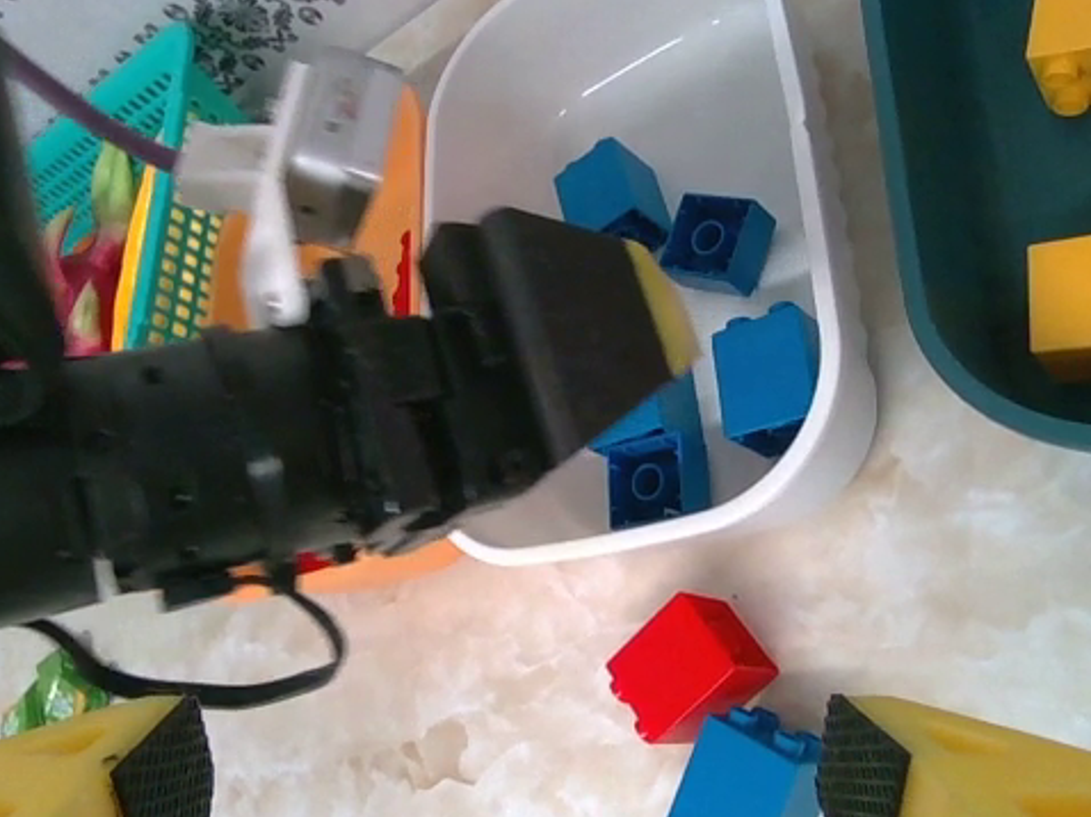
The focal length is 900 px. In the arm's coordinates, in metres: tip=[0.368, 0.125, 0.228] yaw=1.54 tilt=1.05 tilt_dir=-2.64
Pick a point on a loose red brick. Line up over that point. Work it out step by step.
Loose red brick: pixel (690, 662)
Spot straight below the gripper: (1037, 758)
Gap right in the picture ~ -0.087 m
Gap up in the picture ~ 0.030 m
Picture right, in the arm's axes = (cos(yaw), sin(yaw)) = (cos(1.54), sin(1.54)) = (0.031, 1.000)
Picture up, in the arm's axes = (-sin(yaw), cos(yaw)) = (-1.000, 0.031)
Move = gap right * picture right + gap up * picture up = -0.087 * (0.031, 1.000) + 0.030 * (-1.000, 0.031) = (-0.033, -0.086) m
Goal = tip + move = (0.368, 0.125) + (-0.033, -0.086) = (0.335, 0.039) m
Length of the move = sqrt((-0.033)**2 + (-0.086)**2) = 0.092 m
Lined up before the move (within 0.02 m)? 0.092 >= 0.02, so no
